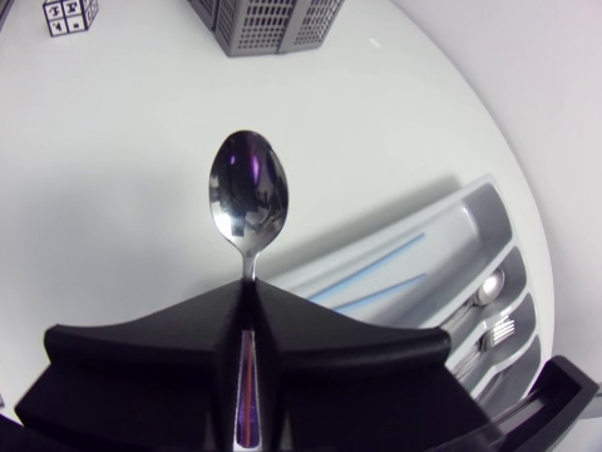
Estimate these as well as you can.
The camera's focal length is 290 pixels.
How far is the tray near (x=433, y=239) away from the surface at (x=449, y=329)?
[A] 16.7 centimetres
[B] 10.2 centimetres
B
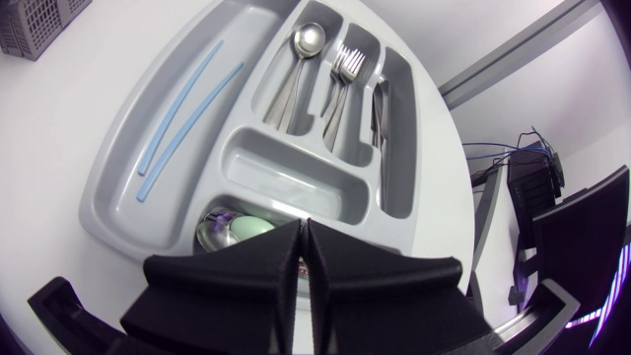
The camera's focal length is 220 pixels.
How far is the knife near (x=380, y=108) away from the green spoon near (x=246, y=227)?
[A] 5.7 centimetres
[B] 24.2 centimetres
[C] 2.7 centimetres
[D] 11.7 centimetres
B
